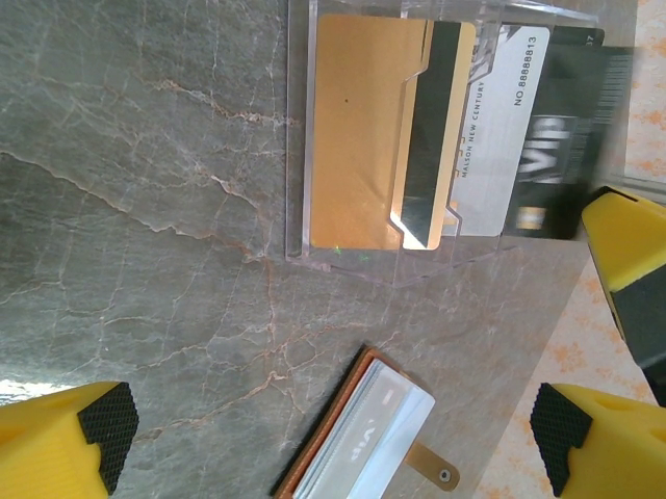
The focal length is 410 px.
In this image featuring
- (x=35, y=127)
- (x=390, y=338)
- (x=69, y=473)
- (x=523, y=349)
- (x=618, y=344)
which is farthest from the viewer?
(x=618, y=344)

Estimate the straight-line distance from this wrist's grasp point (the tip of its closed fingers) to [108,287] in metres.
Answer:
0.08

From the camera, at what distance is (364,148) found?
0.504ft

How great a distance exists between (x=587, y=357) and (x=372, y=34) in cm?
78.2

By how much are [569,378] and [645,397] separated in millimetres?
108

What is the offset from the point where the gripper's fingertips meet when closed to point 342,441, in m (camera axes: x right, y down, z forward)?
(0.008, 0.081, 0.153)

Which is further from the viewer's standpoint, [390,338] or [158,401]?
[390,338]

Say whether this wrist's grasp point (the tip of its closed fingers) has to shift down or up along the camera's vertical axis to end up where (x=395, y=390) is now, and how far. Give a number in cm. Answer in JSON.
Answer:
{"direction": "down", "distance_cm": 6.1}

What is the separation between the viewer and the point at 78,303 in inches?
4.74

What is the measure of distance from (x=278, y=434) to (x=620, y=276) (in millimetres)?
176

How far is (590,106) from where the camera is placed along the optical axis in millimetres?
174

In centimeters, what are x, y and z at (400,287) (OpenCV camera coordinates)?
(4.6, 2.3, 25.9)

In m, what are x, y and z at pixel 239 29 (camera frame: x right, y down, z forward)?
(-0.028, -0.070, 0.128)

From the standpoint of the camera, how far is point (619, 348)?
70.5 cm

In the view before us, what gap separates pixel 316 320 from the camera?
0.680 ft

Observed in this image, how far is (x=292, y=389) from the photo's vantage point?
213 millimetres

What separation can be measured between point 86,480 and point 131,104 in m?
0.09

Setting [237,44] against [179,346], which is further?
[179,346]

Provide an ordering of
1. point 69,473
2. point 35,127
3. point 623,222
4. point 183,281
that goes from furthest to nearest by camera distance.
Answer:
point 623,222, point 183,281, point 35,127, point 69,473

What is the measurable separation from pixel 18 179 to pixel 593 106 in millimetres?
209

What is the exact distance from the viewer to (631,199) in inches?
7.25

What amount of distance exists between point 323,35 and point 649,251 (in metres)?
0.15

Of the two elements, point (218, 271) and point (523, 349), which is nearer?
point (218, 271)

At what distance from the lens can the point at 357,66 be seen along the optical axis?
14.2cm

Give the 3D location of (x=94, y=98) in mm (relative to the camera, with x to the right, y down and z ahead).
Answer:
(-61, -40, 106)

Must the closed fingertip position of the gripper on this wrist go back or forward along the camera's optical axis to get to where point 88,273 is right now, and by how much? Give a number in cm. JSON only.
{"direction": "forward", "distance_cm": 2.6}

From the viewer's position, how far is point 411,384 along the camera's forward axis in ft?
0.97
